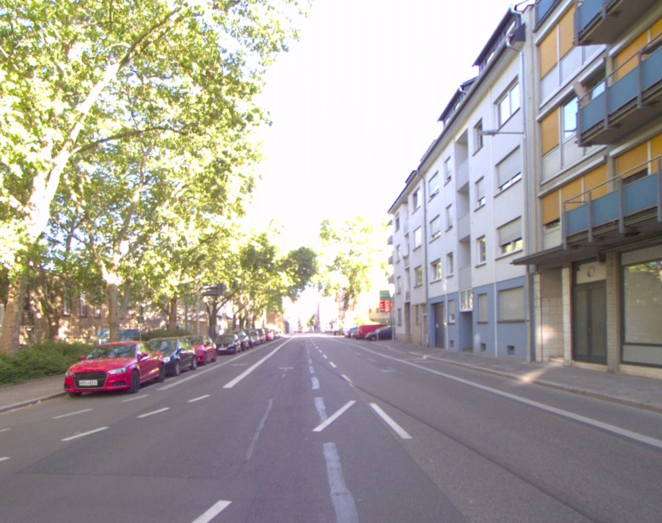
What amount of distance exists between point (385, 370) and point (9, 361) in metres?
12.7

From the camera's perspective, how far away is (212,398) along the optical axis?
11.3 meters

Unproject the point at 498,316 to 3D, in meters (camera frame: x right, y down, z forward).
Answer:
(7.37, 2.56, 21.17)

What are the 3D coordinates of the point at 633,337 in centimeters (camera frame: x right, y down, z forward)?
(825, 218, 1328)

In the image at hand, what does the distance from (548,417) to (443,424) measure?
7.06 feet

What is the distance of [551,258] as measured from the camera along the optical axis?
15466 millimetres

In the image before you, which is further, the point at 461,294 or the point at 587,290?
the point at 461,294

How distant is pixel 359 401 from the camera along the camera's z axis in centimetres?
1018

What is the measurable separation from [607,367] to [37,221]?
58.9ft

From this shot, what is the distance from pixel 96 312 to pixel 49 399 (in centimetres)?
4509

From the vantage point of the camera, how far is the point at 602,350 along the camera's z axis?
1414 centimetres

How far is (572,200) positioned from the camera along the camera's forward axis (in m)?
16.2

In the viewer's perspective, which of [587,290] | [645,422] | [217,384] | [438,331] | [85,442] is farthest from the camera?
[438,331]

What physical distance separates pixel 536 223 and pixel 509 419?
1151cm

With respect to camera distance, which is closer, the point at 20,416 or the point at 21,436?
the point at 21,436

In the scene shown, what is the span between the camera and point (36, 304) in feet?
132

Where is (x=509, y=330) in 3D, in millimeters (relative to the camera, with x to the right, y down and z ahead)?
(7443, 3012, 20082)

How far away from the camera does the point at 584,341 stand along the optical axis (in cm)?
1498

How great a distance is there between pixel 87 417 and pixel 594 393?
36.9 ft

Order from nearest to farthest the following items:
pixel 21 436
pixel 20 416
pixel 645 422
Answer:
pixel 21 436, pixel 645 422, pixel 20 416

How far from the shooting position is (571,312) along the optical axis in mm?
15609

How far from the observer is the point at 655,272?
1356cm

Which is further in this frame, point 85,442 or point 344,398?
point 344,398
